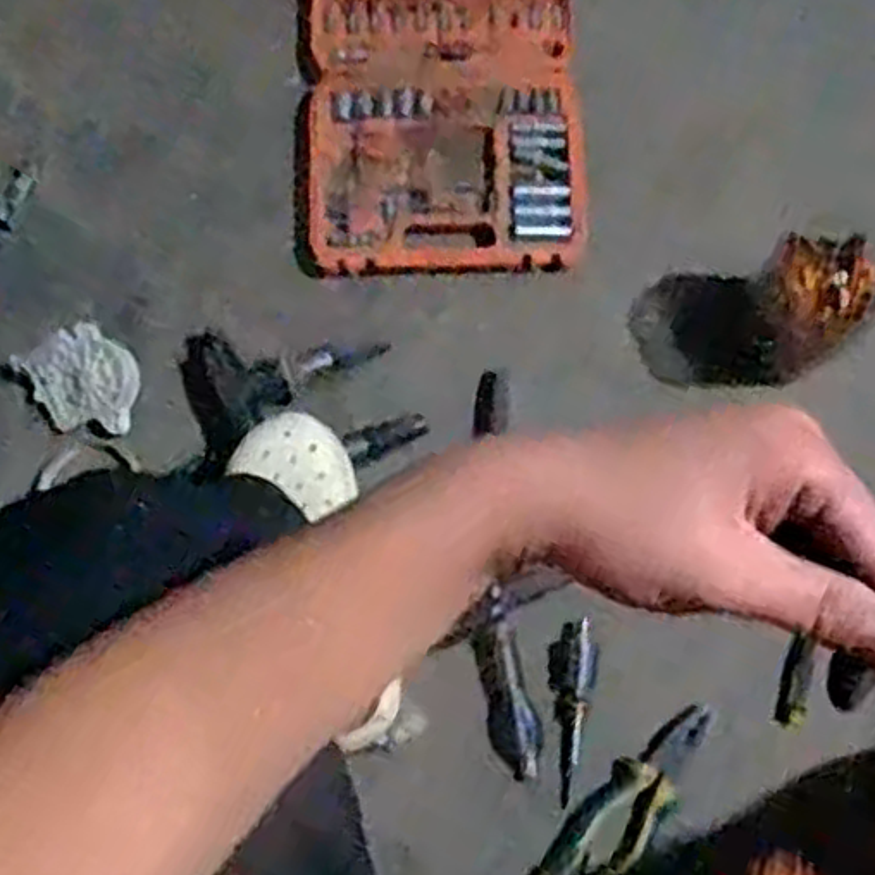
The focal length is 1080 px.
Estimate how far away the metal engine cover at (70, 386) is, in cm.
96.2
